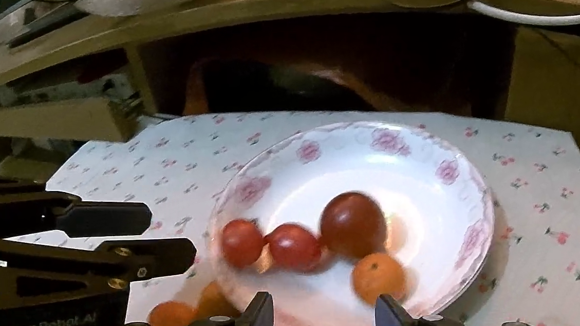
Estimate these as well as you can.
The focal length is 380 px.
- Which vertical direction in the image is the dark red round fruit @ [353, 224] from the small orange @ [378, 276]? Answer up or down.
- Up
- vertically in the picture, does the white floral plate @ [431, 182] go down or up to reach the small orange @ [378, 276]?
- Down
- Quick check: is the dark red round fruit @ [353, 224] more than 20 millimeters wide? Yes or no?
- Yes
